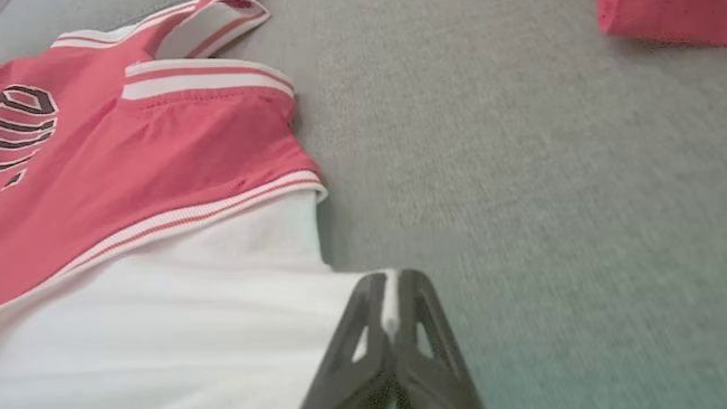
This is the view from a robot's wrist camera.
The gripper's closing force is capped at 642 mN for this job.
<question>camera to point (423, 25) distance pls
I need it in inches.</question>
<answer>10.5</answer>
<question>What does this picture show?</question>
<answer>A gripper is holding the edge of a red and white garment that lies on a grey fabric surface.</answer>
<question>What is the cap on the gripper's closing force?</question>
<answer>The closing force is capped at 642 mN.</answer>
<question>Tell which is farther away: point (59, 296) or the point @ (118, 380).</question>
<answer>point (59, 296)</answer>
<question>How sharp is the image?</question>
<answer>Soft and slightly blurry</answer>
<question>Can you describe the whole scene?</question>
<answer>A red and white piece of clothing with striped trim is spread over a grey-green fabric surface on the left. Dark gripper fingers come in from the bottom and meet at the edge of the white cloth. Part of another red item shows in the top right corner.</answer>
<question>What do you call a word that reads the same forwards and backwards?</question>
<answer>A palindrome</answer>
